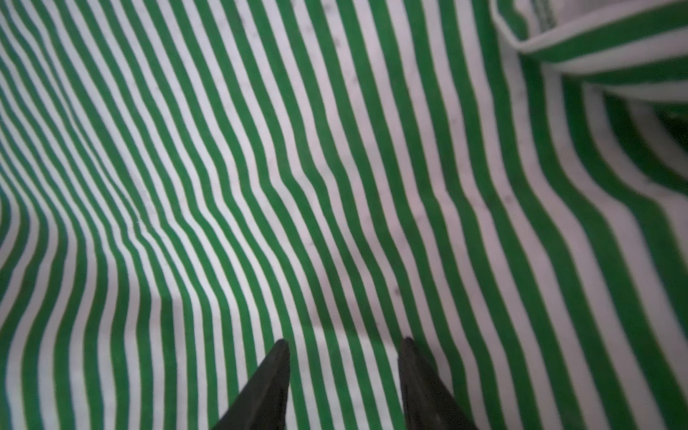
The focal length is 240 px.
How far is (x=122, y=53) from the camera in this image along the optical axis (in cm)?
9.7

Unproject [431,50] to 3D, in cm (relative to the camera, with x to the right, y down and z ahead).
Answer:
(2.9, -5.0, 7.9)

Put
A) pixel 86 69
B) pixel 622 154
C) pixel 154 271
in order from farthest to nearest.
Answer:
1. pixel 154 271
2. pixel 86 69
3. pixel 622 154

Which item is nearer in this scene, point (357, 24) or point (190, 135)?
point (357, 24)

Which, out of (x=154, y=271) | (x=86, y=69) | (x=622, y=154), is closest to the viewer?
(x=622, y=154)

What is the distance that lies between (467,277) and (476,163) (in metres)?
0.041

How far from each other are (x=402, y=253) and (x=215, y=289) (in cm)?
9.5

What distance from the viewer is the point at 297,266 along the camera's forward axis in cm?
11.1

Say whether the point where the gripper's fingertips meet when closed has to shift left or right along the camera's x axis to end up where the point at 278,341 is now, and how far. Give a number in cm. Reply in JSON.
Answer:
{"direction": "left", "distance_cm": 2.2}

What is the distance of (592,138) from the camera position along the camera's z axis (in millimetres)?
78

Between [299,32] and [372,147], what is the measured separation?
45mm

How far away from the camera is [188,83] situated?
0.096 m

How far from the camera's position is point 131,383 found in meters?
0.129

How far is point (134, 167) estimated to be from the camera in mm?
110

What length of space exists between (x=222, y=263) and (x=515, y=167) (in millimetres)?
130

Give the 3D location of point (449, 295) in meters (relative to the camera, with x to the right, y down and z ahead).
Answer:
(0.044, 0.031, 0.098)

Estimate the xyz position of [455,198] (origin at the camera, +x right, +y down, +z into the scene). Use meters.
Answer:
(0.043, -0.006, 0.092)

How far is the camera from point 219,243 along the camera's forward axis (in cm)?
11.5

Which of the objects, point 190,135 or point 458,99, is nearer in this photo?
point 458,99

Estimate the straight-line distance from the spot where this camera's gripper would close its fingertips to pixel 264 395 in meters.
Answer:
0.034

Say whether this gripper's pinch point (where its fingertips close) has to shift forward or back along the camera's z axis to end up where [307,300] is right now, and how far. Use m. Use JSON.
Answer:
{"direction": "forward", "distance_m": 0.020}

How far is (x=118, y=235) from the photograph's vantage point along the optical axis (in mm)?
122

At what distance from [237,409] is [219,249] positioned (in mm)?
70

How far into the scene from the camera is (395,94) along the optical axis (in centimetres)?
8.5

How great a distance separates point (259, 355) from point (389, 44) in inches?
5.57

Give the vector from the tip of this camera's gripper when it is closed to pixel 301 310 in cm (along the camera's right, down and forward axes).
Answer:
(-1.8, -0.7, 2.1)

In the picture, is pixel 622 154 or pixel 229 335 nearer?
pixel 622 154
